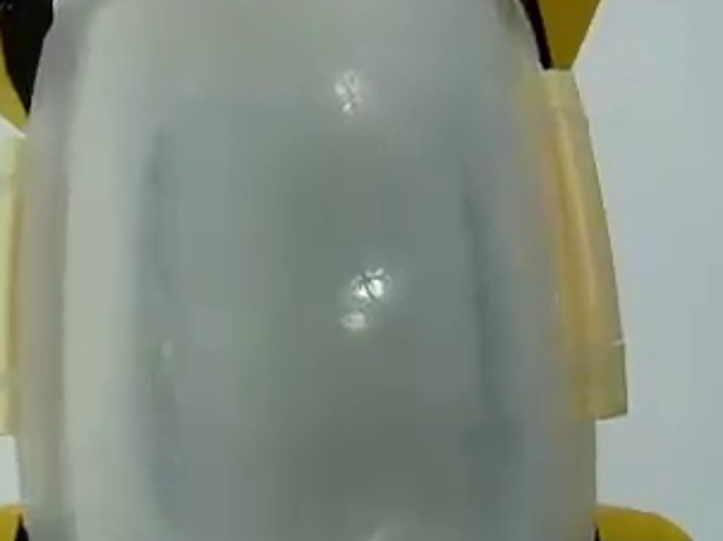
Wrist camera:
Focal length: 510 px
(1) depth of the surface at (604,125)
a. 3.5 cm
b. 7.5 cm
c. 15.9 cm
Solution: c
(2) depth of the surface at (666,420)
a. 22.3 cm
b. 14.1 cm
Solution: b
(3) depth of the surface at (697,39)
a. 16.4 cm
b. 32.4 cm
Solution: a
(4) depth of the surface at (626,75)
a. 32.9 cm
b. 16.2 cm
Solution: b
(5) depth of the surface at (537,22)
a. 15.5 cm
b. 8.9 cm
c. 5.1 cm
Solution: b
(6) depth of the surface at (681,278)
a. 9.9 cm
b. 14.8 cm
Solution: b
(7) How far is the surface at (700,192) from where the picture was taken?
a. 15.3 cm
b. 10.3 cm
c. 22.7 cm
d. 33.8 cm
Solution: a
(8) What's the distance between the surface at (604,125) and the surface at (626,75)?
a. 1.3 cm
b. 2.7 cm
c. 5.6 cm
d. 11.7 cm
Solution: b
